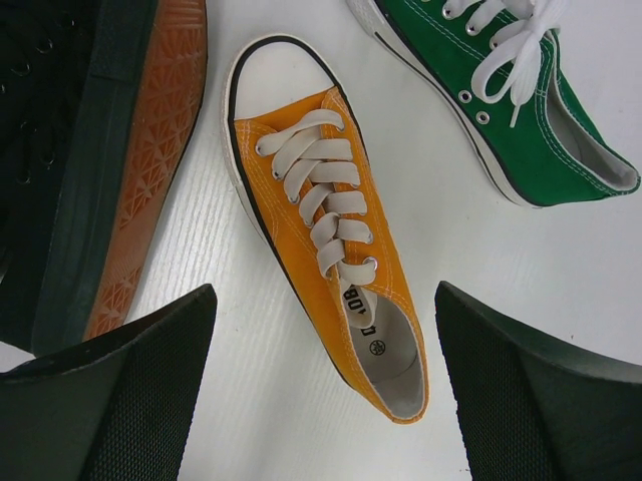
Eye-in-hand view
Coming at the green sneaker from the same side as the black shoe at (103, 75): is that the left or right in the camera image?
left
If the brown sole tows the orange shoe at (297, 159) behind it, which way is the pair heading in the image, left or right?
left
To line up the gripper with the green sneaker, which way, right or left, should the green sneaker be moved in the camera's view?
left
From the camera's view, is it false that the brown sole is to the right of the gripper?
yes
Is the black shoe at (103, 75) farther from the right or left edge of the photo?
right
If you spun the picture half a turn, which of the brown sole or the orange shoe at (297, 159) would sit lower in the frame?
the brown sole
